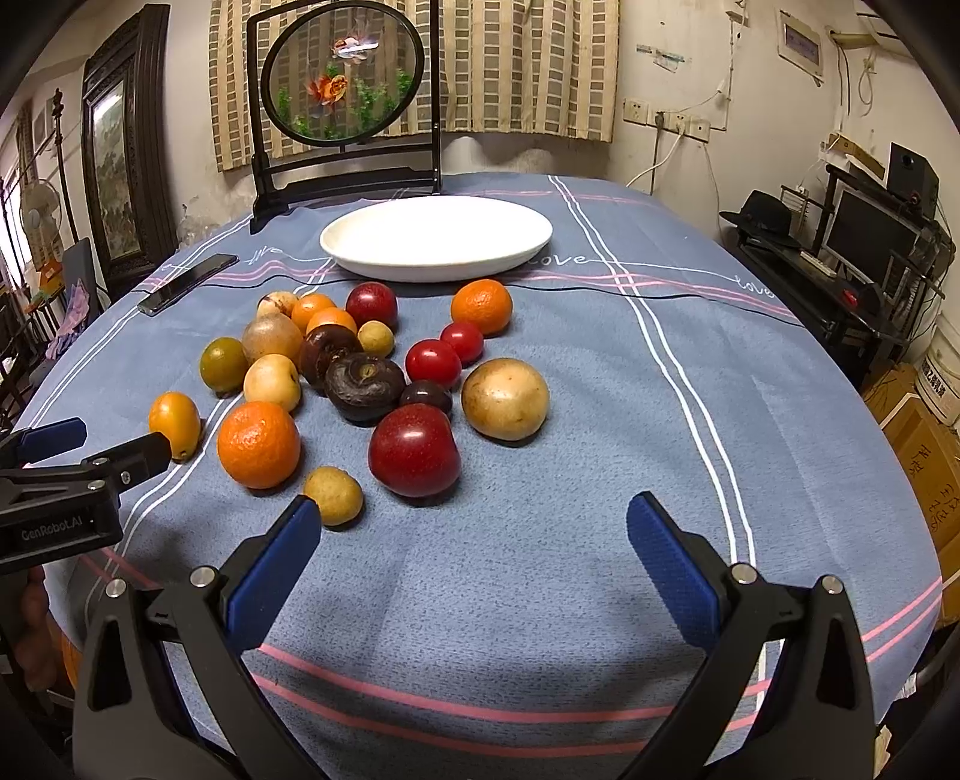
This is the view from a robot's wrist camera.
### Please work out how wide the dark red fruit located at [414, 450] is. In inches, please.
1.6

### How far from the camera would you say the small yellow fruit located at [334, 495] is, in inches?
5.8

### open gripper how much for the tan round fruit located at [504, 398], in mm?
46

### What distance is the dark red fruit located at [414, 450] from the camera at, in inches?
5.8

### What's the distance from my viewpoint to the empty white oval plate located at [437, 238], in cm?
41.2

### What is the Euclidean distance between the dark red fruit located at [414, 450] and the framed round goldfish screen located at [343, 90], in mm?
655

